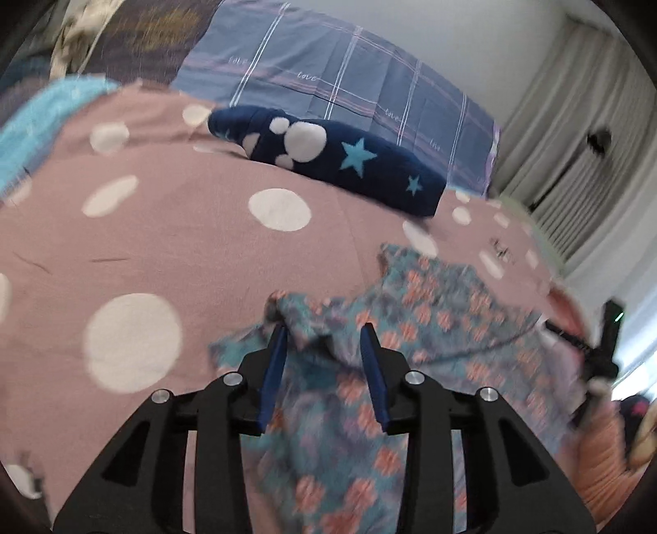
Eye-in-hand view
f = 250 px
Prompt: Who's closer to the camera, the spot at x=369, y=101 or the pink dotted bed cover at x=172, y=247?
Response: The pink dotted bed cover at x=172, y=247

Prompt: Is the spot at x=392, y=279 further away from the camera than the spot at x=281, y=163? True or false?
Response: False

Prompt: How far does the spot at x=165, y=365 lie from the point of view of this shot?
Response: 11.9 cm

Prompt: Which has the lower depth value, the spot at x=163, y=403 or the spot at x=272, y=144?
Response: The spot at x=163, y=403

